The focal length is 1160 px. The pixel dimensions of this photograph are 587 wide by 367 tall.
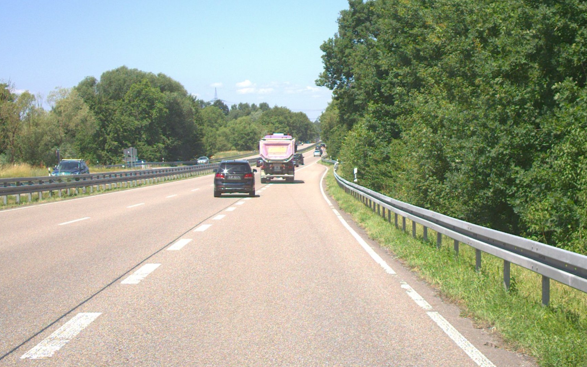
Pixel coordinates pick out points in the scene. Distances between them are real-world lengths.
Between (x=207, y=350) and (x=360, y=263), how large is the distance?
9012mm

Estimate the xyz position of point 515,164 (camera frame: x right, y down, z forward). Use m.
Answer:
(4.26, -0.37, 22.19)

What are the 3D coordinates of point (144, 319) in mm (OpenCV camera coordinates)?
(-1488, 1348, 11556)

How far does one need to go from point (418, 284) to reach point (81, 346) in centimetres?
643

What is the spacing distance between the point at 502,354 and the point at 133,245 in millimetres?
12978

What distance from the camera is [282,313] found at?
12.1m

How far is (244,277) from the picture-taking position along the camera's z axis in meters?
15.8

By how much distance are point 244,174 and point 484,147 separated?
31431 mm

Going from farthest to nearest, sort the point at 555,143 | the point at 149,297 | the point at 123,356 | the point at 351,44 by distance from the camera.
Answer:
the point at 351,44, the point at 555,143, the point at 149,297, the point at 123,356

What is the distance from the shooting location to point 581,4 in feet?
69.8

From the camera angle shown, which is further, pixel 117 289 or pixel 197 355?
pixel 117 289

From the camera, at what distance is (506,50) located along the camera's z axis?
2313 centimetres

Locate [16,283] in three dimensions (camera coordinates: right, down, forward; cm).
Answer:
(-357, 129, 1488)

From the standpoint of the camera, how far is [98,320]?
447 inches

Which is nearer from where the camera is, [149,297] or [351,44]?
[149,297]

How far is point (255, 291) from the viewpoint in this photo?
14.1 metres

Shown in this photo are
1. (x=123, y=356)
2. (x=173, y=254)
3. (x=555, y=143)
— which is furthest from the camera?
(x=555, y=143)

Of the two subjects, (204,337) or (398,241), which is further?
(398,241)

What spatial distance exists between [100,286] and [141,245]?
7.14 m

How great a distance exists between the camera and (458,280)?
14.2 metres

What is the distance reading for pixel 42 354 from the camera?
938 centimetres

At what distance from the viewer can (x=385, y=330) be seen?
10.9 metres

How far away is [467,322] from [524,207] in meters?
10.4
